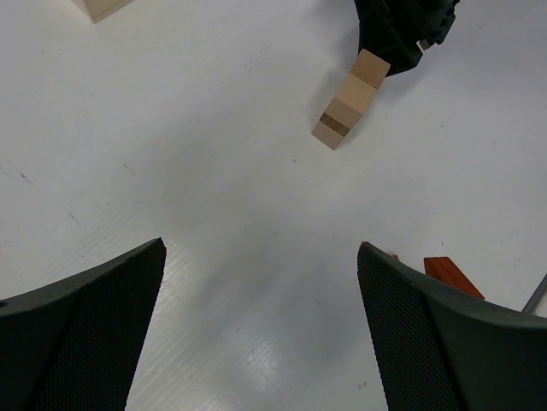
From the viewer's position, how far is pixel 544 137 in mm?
407

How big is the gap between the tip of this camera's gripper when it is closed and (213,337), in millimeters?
179

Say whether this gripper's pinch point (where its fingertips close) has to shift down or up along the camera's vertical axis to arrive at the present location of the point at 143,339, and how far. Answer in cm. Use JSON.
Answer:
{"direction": "down", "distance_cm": 3.2}

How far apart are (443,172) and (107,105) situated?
1.179ft

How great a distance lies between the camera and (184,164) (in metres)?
0.32

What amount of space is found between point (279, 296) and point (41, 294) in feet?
0.79

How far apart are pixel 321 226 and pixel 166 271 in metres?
0.15

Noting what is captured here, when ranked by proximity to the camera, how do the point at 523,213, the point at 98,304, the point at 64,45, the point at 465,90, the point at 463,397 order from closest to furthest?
the point at 463,397 < the point at 98,304 < the point at 64,45 < the point at 523,213 < the point at 465,90

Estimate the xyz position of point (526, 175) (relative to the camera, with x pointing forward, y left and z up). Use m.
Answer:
(0.390, -0.299, 0.038)

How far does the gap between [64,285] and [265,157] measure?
0.26 meters

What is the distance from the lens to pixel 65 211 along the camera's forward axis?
0.30 metres

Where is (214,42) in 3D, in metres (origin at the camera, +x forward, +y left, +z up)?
(0.358, 0.063, 0.178)

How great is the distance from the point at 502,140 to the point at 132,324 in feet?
1.45

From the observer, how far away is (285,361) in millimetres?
299

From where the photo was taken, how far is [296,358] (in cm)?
30.1

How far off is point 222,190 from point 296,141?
9.3cm

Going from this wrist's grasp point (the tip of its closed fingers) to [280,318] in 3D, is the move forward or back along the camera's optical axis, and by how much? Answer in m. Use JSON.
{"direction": "forward", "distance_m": 0.157}

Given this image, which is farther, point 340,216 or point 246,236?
point 340,216

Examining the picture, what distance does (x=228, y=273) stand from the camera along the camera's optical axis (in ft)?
1.01

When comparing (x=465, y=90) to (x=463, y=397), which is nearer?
(x=463, y=397)

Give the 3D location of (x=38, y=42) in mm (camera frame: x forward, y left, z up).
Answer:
(325, 230, 162)

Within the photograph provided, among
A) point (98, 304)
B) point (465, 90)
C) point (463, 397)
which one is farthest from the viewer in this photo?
point (465, 90)

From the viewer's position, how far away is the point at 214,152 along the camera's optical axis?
331mm

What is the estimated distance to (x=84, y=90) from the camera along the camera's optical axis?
1.059 feet

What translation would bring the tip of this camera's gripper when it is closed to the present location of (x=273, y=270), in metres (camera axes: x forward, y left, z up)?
(0.166, -0.007, -0.041)

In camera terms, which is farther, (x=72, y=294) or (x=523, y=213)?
(x=523, y=213)

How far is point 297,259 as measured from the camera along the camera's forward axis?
12.65 inches
